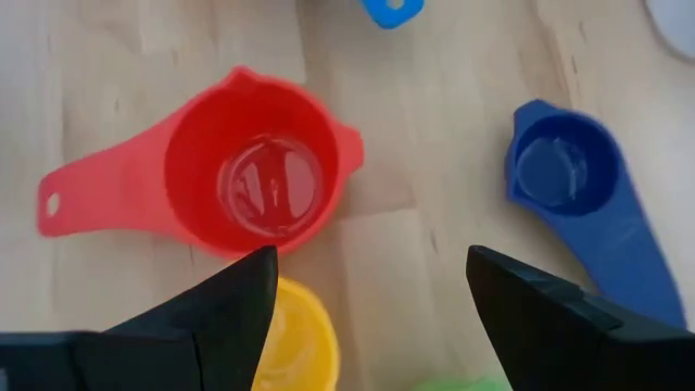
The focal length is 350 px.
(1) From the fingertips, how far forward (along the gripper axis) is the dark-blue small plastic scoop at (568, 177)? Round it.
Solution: Close to 3 inches.
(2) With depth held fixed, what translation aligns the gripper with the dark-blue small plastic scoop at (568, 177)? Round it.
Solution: 4 inches to the right and 0 inches up in the gripper's own frame.
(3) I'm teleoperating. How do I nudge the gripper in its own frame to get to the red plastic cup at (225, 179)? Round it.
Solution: To get to the red plastic cup at (225, 179): 3 inches to the left, 0 inches up and 3 inches forward.
